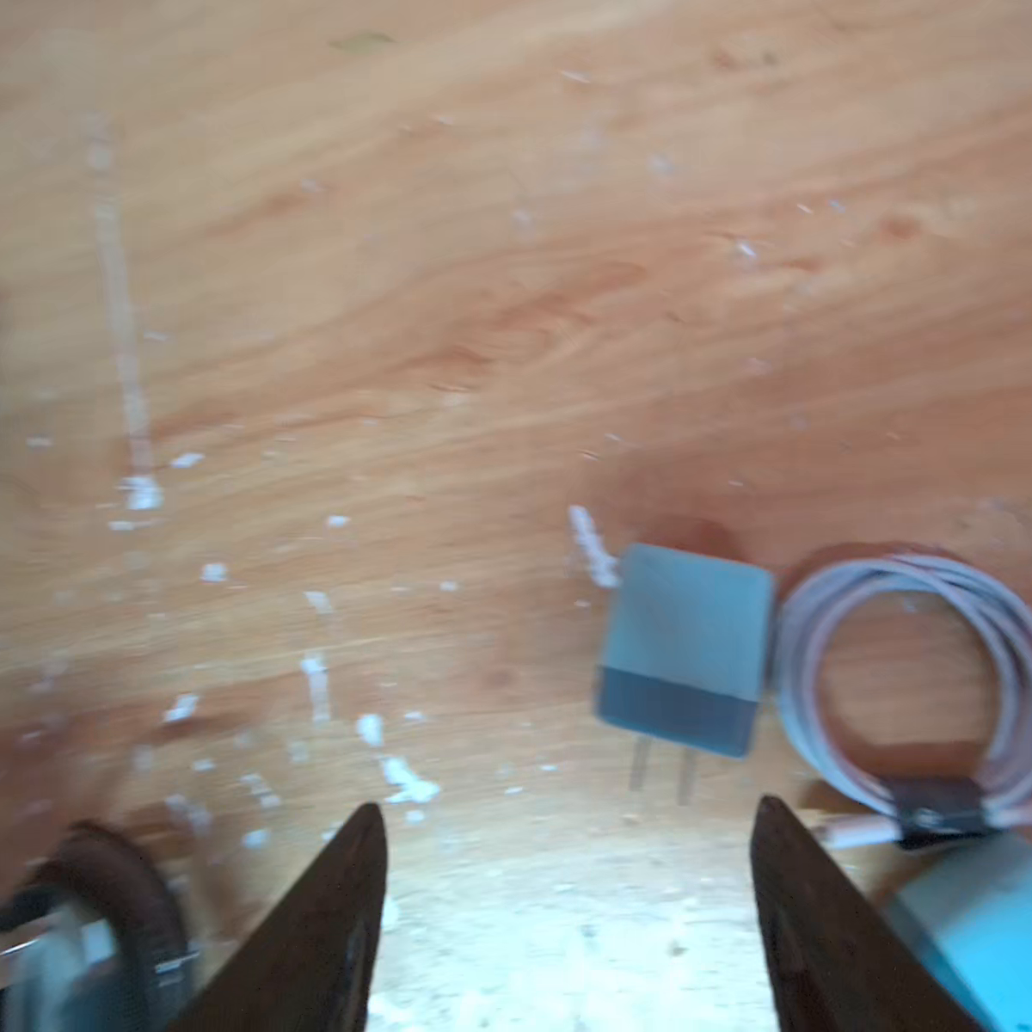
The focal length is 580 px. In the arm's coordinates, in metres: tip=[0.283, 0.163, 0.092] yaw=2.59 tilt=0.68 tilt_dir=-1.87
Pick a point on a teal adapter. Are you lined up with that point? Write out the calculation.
Teal adapter: at (684, 661)
Going straight down, the gripper lands at: (629, 739)
Gap right in the image ≈ 0.018 m
Gap up in the image ≈ 0.023 m
Image right, in the arm's axes = (cos(yaw), sin(yaw)) = (cos(2.59), sin(2.59)) = (-0.852, 0.524)
Image up, in the arm's axes = (-sin(yaw), cos(yaw)) = (-0.524, -0.852)
Move = gap right × image right + gap up × image up = 0.018 × (-0.852, 0.524) + 0.023 × (-0.524, -0.852) = (-0.027, -0.010) m
Goal = tip + move = (0.283, 0.163) + (-0.027, -0.010) = (0.256, 0.153) m
Length of the move = √((-0.027)² + (-0.010)²) = 0.029 m
Lined up (within 0.02 m)? 0.029 ≥ 0.02, so no
